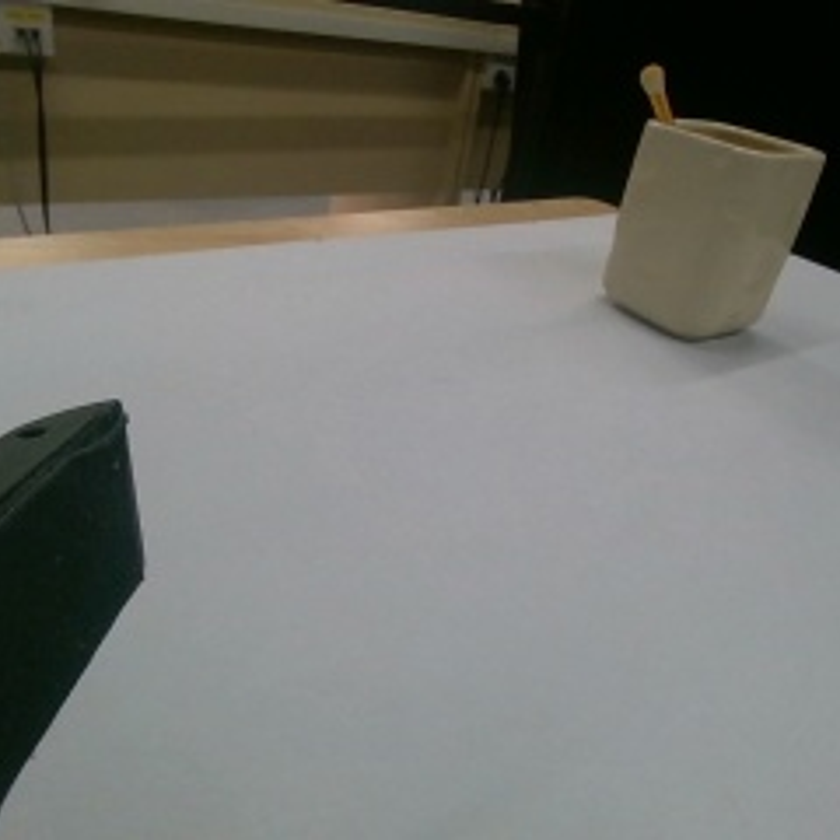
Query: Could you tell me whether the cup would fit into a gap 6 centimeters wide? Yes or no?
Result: no
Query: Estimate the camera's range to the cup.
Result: around 39.6 centimeters
